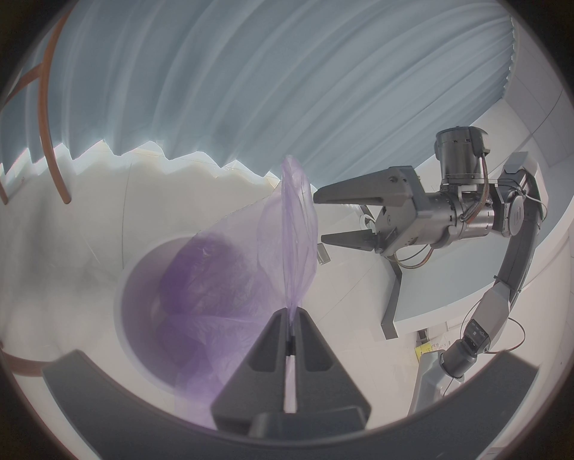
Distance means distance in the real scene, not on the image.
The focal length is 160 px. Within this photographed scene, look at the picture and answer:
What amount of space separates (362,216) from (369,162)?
792 mm

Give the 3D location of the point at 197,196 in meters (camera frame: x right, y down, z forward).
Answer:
(-0.330, -0.127, 0.518)

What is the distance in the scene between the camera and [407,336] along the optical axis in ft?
3.845

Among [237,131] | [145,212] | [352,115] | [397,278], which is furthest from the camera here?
[397,278]

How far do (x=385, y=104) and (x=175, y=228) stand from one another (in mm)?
1132

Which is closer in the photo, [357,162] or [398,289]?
[357,162]

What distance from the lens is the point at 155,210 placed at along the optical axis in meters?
0.387

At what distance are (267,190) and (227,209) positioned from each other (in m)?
0.300

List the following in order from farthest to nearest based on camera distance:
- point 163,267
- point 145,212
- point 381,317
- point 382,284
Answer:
point 382,284, point 381,317, point 145,212, point 163,267

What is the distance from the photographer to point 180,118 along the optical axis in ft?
1.156

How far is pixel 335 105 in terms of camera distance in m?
0.562

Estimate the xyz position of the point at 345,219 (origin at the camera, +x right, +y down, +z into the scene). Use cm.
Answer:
(54.1, -10.4, 137.7)

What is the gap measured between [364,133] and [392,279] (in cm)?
154.8

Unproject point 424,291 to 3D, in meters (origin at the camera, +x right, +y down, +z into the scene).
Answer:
(1.134, 0.503, 0.958)

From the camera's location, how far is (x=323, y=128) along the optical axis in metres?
0.664

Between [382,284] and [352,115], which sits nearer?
[352,115]

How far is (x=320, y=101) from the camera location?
496 millimetres

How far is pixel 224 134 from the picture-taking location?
528 millimetres

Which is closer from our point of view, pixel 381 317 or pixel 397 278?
pixel 381 317

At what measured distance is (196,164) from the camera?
57.8cm

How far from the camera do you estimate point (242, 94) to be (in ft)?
1.377

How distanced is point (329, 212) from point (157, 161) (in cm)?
111.2

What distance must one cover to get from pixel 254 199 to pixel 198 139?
0.354 m
